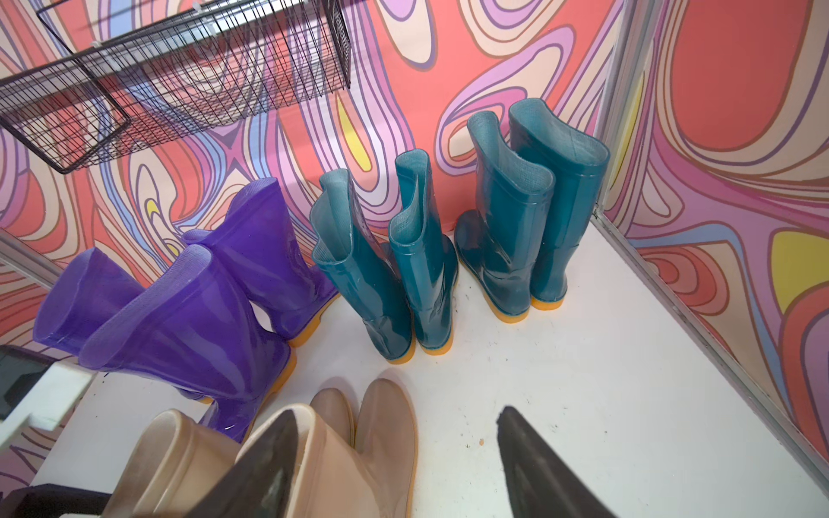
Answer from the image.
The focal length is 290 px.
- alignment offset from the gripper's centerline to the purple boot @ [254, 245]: Left by 8.4 inches; down by 3.3 inches.
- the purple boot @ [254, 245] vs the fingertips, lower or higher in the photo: Higher.
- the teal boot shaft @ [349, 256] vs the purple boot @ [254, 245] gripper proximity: The teal boot shaft.
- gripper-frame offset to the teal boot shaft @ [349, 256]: Left by 2.0 inches; down by 1.5 inches; forward by 7.6 inches.
